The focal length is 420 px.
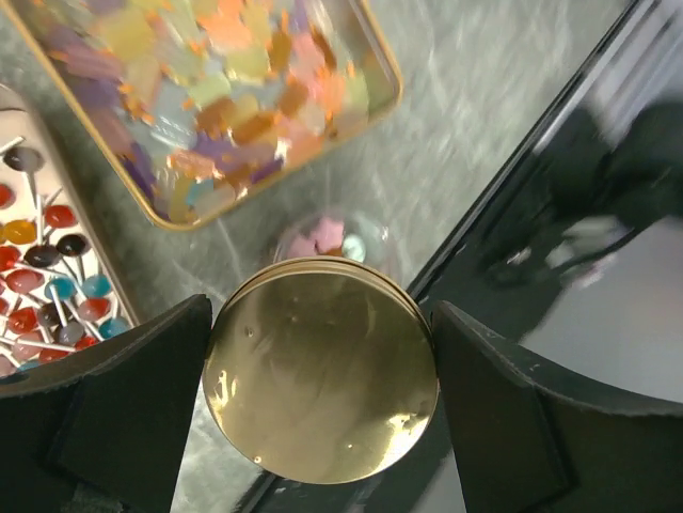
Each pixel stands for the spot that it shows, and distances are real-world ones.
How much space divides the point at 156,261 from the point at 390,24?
0.260 meters

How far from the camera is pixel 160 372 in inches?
4.15

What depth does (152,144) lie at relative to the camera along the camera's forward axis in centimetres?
25.9

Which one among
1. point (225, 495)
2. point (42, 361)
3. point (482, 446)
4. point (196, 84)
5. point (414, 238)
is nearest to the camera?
point (482, 446)

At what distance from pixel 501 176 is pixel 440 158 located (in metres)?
0.071

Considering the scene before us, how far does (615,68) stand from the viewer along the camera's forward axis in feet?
1.479

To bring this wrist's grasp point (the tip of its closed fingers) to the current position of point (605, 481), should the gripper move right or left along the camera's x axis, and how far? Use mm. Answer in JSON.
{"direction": "right", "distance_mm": 43}

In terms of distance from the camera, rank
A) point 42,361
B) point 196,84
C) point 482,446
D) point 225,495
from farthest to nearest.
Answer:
point 225,495, point 196,84, point 42,361, point 482,446

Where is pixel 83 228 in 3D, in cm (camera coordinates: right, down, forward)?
(-13.4, -1.6, 21.6)

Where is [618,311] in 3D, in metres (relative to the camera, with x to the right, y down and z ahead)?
(0.310, 0.058, 0.460)

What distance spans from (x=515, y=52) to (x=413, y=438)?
0.389 m

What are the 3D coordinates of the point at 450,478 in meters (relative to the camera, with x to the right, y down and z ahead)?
(0.100, 0.198, 0.375)

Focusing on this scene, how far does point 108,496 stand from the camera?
3.28 inches

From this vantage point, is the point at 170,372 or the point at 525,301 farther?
the point at 525,301

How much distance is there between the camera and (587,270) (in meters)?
0.433

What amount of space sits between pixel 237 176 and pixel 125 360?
20.2 centimetres

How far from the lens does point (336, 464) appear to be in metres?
0.142

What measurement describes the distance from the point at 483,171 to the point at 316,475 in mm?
316

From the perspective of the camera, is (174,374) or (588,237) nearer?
(174,374)

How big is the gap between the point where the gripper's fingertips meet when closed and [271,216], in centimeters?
16.6

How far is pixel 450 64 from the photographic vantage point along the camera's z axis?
36.4 cm

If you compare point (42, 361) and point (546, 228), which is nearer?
point (42, 361)

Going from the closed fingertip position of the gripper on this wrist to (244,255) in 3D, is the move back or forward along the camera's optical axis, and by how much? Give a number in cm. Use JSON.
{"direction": "forward", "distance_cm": 14.6}

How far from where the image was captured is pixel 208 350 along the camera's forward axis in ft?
0.451

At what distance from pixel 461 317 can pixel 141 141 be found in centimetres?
22.6

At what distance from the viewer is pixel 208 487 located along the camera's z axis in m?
0.290

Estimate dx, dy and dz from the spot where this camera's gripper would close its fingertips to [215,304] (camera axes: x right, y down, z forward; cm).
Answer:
(-8.0, 1.3, 13.8)
